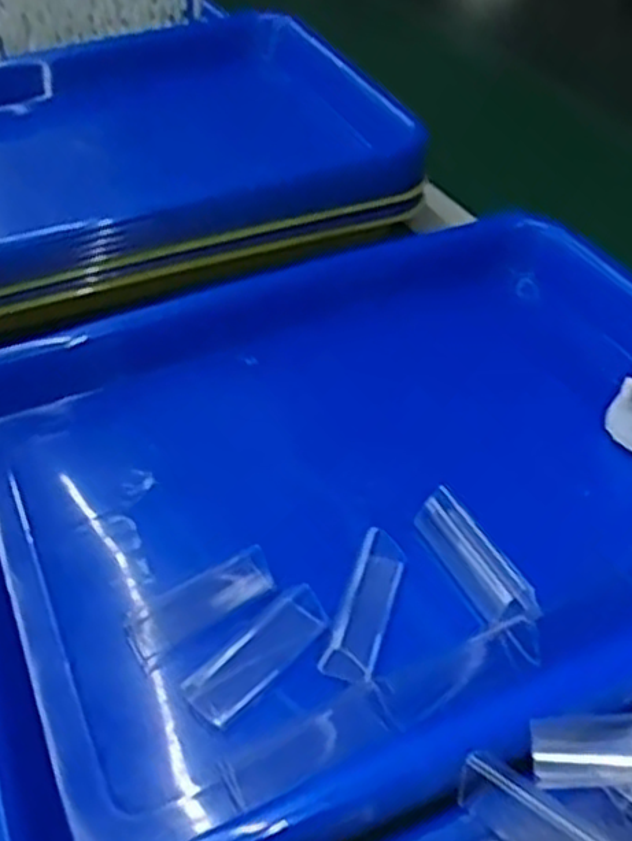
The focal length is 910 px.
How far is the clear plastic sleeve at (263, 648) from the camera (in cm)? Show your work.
Edge pixels: (194, 712), (317, 599)
True size ≈ 5.7 cm
Size in pixels = √((317 - 194)² + (712 - 599)²) = 167 px
Depth = focal length × true size / size in pixels = 910 × 5.7 / 167 = 31.1 cm
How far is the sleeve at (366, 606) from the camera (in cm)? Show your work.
Edge pixels: (391, 538), (340, 680)
True size ≈ 5.4 cm
Size in pixels = √((391 - 340)² + (680 - 538)²) = 151 px
Depth = focal length × true size / size in pixels = 910 × 5.4 / 151 = 32.5 cm
